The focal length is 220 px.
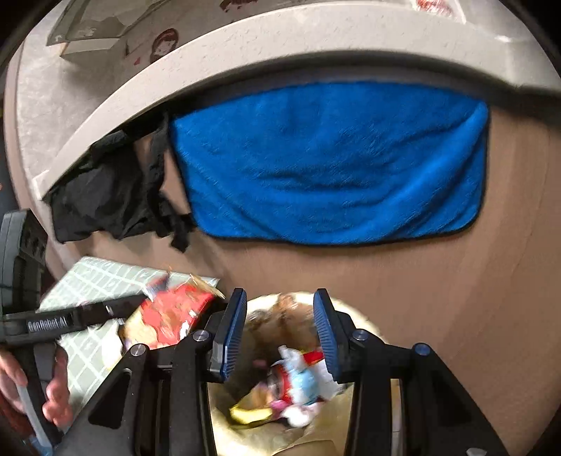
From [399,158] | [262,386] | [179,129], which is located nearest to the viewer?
[399,158]

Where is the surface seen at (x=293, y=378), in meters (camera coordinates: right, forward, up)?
(0.017, 0.222, -0.171)

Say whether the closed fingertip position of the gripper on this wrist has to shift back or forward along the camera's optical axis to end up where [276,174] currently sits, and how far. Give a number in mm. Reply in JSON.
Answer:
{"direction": "forward", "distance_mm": 81}

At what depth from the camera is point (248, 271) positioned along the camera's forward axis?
0.31 metres

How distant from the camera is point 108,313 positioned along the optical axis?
11.8 centimetres

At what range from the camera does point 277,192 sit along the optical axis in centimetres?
22.1

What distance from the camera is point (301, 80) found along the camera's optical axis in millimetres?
158

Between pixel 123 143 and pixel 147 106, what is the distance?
0.07 m

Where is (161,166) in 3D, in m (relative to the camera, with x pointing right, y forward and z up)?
(-0.134, 0.210, 0.081)

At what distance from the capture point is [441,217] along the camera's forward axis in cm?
18.1

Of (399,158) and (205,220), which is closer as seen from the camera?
(399,158)

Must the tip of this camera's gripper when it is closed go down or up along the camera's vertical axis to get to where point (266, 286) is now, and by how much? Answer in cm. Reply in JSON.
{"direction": "down", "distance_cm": 3.7}

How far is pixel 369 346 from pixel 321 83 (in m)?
0.20

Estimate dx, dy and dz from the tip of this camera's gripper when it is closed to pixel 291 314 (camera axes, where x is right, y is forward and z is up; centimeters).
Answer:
(1.5, 14.7, -6.7)

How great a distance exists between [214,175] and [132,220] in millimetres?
207

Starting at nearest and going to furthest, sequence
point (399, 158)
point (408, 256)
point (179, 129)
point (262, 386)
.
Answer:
point (399, 158) < point (179, 129) < point (408, 256) < point (262, 386)

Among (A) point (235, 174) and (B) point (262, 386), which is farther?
(B) point (262, 386)

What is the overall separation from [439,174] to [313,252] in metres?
0.17

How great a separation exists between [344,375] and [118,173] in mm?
373

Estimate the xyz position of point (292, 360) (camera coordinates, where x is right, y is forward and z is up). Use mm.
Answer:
(16, 225, -144)

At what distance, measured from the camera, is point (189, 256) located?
1.097ft

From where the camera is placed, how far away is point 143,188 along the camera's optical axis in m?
0.28

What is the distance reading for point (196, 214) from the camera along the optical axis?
26.5cm

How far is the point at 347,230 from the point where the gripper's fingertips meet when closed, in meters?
0.13

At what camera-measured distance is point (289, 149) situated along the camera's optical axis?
0.628 feet

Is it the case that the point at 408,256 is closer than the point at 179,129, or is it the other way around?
the point at 179,129

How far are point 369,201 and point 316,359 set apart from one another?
23.3 centimetres
